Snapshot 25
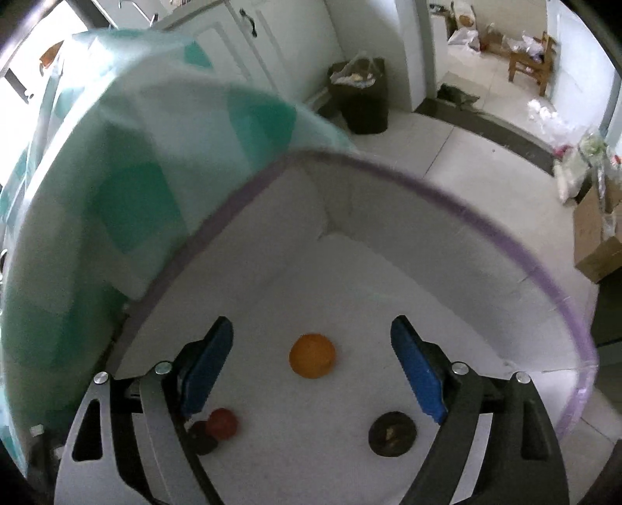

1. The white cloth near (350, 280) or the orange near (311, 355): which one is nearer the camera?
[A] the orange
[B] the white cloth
[A] the orange
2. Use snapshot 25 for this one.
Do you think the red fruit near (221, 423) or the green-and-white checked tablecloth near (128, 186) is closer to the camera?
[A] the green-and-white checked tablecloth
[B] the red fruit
[A] the green-and-white checked tablecloth
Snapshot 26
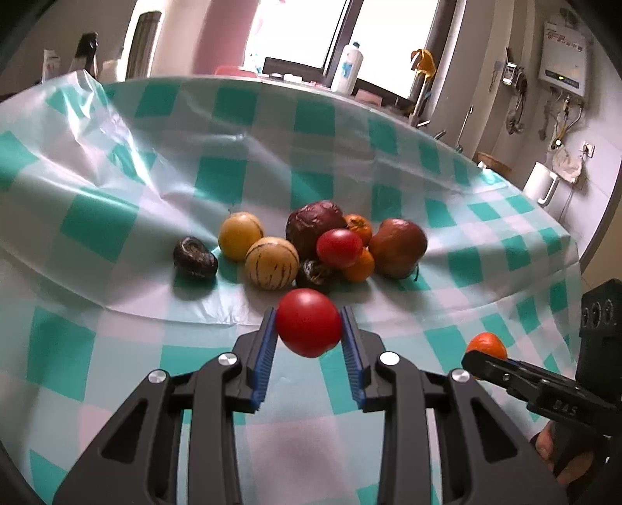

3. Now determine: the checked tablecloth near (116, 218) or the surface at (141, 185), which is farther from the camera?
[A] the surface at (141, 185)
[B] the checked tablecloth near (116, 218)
[A] the surface at (141, 185)
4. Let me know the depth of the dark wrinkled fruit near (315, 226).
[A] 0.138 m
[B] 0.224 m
[B] 0.224 m
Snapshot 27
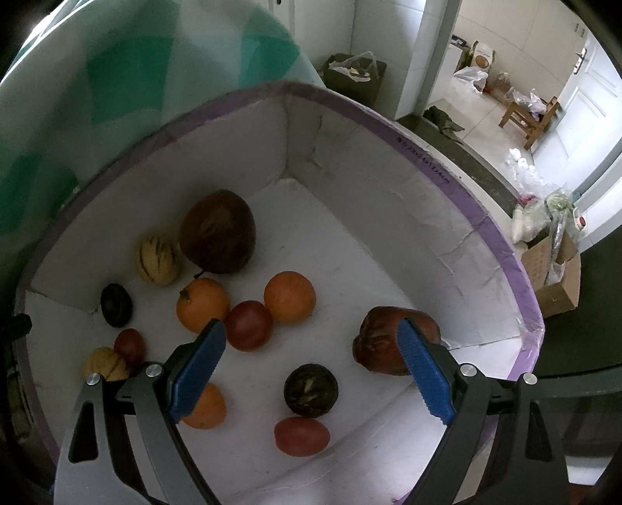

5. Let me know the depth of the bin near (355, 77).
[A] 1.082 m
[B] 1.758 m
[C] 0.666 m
[C] 0.666 m
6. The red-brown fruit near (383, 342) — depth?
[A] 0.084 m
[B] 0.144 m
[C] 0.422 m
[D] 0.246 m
[B] 0.144 m
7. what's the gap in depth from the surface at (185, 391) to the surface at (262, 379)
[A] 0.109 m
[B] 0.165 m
[A] 0.109 m
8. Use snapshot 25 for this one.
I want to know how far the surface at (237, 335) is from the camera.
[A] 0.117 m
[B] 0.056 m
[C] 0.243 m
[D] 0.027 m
[C] 0.243 m
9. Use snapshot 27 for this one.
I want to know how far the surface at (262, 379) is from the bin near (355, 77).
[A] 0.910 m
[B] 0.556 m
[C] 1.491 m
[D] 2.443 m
[A] 0.910 m
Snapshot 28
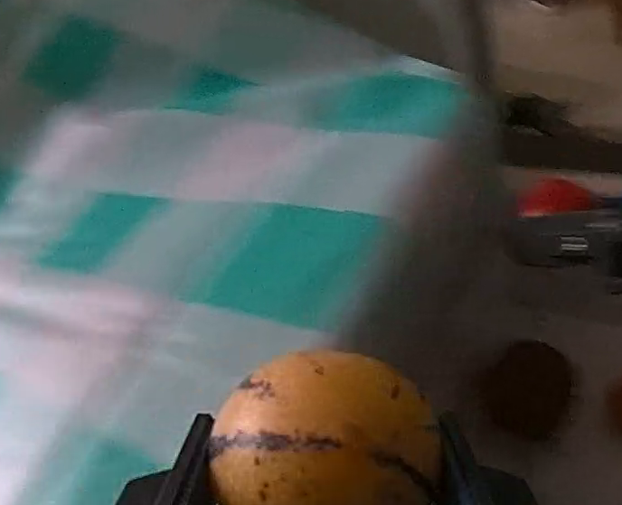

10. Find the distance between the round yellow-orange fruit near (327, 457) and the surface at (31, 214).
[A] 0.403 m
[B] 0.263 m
[B] 0.263 m
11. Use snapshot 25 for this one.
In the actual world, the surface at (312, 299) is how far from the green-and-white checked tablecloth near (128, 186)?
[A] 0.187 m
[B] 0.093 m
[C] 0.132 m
[A] 0.187 m
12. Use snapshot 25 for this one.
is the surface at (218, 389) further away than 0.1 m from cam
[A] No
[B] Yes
[B] Yes
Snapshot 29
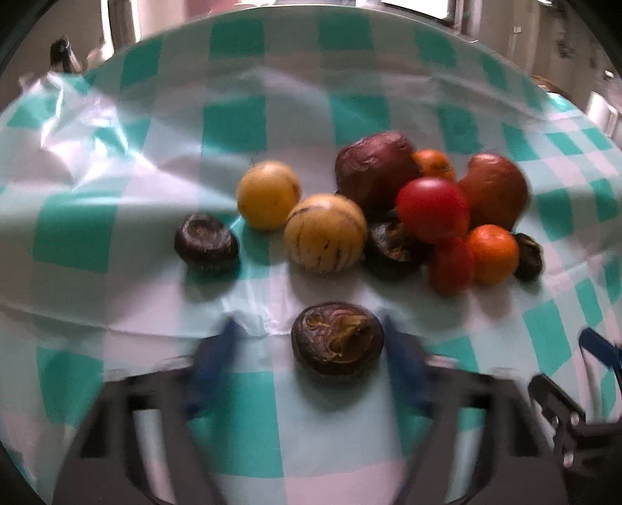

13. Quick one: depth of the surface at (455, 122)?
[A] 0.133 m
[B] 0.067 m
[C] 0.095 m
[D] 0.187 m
[D] 0.187 m
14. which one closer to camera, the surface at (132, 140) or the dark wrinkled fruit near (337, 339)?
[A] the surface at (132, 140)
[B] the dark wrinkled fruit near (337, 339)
[B] the dark wrinkled fruit near (337, 339)
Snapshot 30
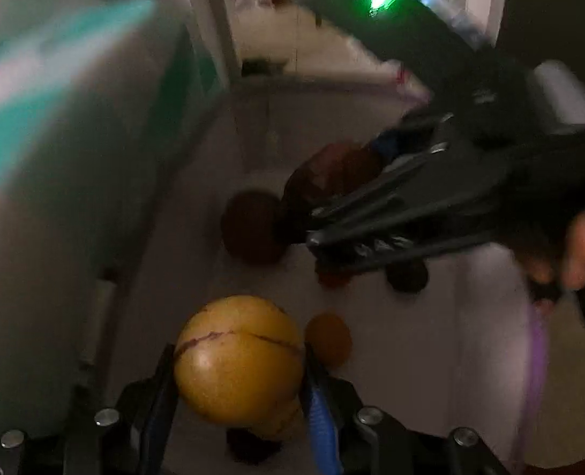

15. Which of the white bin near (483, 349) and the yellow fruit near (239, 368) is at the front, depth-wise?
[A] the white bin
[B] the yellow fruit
[B] the yellow fruit
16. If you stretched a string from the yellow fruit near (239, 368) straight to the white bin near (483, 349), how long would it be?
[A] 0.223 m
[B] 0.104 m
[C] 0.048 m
[A] 0.223 m
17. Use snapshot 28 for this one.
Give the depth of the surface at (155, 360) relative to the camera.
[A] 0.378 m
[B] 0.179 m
[B] 0.179 m
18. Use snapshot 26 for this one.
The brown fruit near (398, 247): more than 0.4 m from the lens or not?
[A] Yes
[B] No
[B] No
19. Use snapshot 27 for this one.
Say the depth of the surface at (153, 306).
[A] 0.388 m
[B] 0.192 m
[B] 0.192 m
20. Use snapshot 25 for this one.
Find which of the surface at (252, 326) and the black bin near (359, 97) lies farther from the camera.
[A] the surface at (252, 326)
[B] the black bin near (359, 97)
[B] the black bin near (359, 97)
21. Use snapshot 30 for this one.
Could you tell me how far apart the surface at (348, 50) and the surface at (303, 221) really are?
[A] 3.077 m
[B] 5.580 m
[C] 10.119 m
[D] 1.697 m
[D] 1.697 m
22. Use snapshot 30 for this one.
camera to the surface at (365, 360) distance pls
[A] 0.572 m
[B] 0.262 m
[B] 0.262 m
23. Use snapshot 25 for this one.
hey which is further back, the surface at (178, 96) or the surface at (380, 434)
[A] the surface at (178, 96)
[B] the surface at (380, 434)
[B] the surface at (380, 434)
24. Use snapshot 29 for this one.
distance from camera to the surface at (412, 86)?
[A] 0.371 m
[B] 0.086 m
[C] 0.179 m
[C] 0.179 m
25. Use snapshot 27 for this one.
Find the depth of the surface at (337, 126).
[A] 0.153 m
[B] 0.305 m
[A] 0.153 m
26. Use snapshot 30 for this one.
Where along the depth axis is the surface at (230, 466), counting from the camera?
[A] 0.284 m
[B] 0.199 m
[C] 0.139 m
[B] 0.199 m
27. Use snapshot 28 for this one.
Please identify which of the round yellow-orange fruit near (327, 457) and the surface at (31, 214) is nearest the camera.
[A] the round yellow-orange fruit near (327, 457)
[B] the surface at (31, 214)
[A] the round yellow-orange fruit near (327, 457)
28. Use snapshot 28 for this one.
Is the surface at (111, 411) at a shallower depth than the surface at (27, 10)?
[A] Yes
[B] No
[A] Yes
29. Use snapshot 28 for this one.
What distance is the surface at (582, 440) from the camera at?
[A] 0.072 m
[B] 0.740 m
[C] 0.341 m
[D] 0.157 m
[C] 0.341 m
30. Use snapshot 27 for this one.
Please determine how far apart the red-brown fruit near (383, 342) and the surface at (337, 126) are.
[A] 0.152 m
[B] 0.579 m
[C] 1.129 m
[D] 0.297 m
[A] 0.152 m
